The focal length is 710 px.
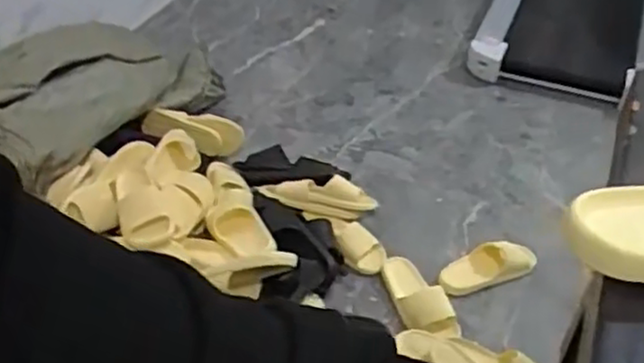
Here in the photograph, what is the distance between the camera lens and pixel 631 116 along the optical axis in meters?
0.641

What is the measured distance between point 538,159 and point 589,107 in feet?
0.916

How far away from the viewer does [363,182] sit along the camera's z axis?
7.023 feet

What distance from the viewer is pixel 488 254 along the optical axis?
6.019 feet

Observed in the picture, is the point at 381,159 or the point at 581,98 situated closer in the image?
the point at 381,159

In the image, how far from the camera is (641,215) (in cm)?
49.1

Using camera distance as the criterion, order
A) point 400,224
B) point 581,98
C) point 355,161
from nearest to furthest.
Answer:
1. point 400,224
2. point 355,161
3. point 581,98

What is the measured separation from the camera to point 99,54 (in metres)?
2.167

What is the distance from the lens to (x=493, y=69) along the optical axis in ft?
9.018

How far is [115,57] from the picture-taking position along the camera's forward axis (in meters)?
2.163

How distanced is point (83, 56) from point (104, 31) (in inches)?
4.54

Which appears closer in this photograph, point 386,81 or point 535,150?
point 535,150

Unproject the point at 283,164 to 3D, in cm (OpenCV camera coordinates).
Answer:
(-10.7, -4.7, 200.0)

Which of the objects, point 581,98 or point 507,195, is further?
point 581,98

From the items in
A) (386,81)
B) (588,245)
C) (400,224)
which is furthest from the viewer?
(386,81)

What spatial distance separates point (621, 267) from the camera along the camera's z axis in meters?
0.464

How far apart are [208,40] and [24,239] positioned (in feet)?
8.861

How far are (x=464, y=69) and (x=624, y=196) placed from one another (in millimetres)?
2438

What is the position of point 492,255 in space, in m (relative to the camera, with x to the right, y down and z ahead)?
(0.437, 0.188, 1.827)

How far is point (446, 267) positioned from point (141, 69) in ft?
3.625

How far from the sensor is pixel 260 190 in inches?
76.71

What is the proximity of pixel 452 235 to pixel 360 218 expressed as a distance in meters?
0.252

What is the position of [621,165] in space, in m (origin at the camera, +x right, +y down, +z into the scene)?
(0.255, -0.013, 0.611)
